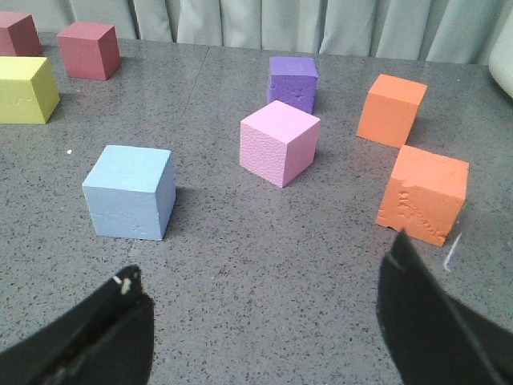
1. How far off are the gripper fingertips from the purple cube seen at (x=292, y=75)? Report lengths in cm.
Approx. 41.8 cm.
